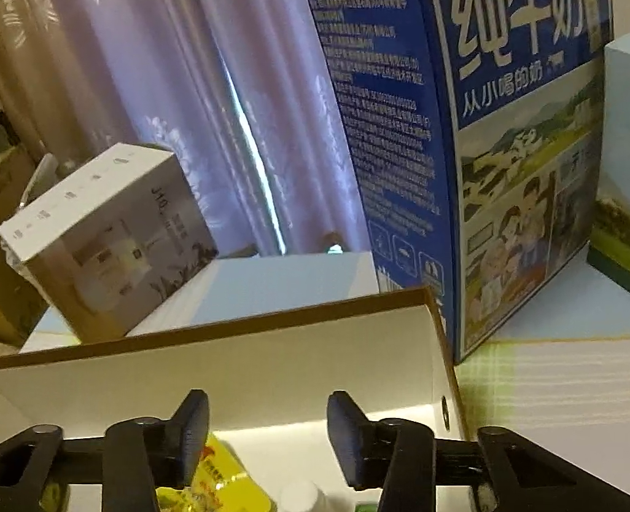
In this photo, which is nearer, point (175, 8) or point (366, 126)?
point (366, 126)

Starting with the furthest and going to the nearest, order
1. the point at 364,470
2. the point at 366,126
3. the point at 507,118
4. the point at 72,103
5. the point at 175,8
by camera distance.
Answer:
1. the point at 72,103
2. the point at 175,8
3. the point at 366,126
4. the point at 507,118
5. the point at 364,470

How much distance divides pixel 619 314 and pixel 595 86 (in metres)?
0.183

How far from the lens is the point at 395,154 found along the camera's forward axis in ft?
0.836

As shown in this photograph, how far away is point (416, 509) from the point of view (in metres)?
0.063

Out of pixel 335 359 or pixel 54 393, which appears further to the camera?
pixel 54 393

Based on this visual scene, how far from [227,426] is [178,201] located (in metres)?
0.232

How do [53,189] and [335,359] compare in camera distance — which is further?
[53,189]

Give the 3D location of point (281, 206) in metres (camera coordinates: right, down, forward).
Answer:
(-0.106, -0.161, 1.476)

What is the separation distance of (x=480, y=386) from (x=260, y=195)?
3.999ft

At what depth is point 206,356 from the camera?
0.869 ft

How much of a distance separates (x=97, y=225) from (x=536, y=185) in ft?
1.184

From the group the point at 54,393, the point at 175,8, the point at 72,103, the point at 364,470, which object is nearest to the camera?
the point at 364,470

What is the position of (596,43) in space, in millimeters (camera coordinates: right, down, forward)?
(209, -157, 264)

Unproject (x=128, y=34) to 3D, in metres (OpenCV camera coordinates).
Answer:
(-0.532, -0.670, 1.173)

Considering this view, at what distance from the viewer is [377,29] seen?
8.10 inches

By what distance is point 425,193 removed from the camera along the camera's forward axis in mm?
251

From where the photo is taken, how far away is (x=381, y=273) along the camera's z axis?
0.354 meters

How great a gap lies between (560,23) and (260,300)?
34.8cm

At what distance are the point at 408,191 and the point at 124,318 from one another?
0.313 meters

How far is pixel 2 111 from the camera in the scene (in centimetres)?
143.4

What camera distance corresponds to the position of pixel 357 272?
1.427 ft

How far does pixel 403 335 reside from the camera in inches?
10.09
